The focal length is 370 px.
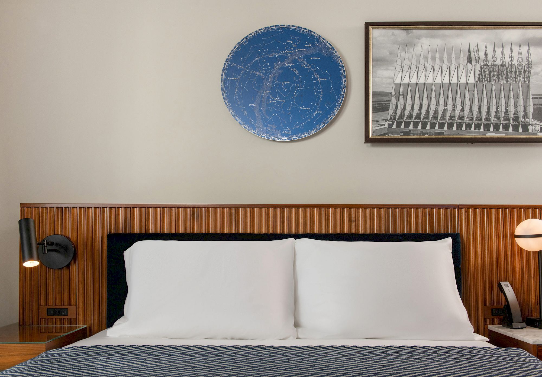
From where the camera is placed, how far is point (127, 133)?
7.10 ft

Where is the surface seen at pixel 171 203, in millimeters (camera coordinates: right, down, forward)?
(-575, 88, 2137)

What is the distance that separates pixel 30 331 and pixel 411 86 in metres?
2.45

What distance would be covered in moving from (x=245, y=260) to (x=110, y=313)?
2.73 ft

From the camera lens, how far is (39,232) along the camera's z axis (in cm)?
211

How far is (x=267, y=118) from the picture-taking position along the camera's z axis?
7.02 ft

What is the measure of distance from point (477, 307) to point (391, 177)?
85cm

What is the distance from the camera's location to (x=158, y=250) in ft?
5.98

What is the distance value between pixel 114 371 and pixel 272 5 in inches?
79.3

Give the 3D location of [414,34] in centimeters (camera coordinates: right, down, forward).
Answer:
(83, -89, 214)

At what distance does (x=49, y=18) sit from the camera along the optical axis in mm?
2182

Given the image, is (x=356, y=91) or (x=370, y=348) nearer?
(x=370, y=348)

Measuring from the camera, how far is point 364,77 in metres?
2.16

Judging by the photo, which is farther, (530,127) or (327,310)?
(530,127)

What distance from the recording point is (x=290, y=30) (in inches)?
84.8

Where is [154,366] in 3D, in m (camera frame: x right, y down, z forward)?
(-0.40, 0.61, 1.28)

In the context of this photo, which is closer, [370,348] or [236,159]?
[370,348]

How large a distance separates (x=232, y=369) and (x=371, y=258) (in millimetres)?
853

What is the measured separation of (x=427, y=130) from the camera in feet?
6.97

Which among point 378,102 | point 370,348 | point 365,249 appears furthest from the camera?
point 378,102

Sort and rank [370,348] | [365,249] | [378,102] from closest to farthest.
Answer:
[370,348], [365,249], [378,102]

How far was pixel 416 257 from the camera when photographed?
179cm

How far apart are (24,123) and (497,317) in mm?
2896
